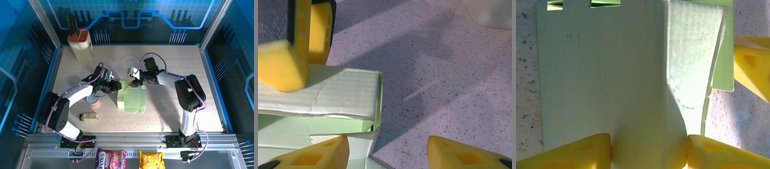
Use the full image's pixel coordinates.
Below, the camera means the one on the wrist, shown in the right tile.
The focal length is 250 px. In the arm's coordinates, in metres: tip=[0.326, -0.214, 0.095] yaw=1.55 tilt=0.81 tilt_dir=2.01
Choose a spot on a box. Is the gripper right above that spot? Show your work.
Box: pixel (603, 77)
Where the gripper would land: (647, 148)
Offset right in the picture ≈ -0.011 m
Offset up in the picture ≈ 0.027 m
Picture right, in the arm's axes = (cos(yaw), sin(yaw)) = (cos(1.55), sin(1.55)) = (0.021, 1.000)
Picture up, in the arm's axes = (-sin(yaw), cos(yaw)) = (-1.000, 0.021)
Move = offset right × picture right + offset up × picture up = -0.011 × (0.021, 1.000) + 0.027 × (-1.000, 0.021) = (-0.027, -0.010) m
New position = tip + move = (0.326, -0.214) + (-0.027, -0.010) = (0.299, -0.224) m
Distance to move = √((-0.027)² + (-0.010)²) = 0.029 m
Lined up (within 0.02 m)? 0.029 ≥ 0.02, so no
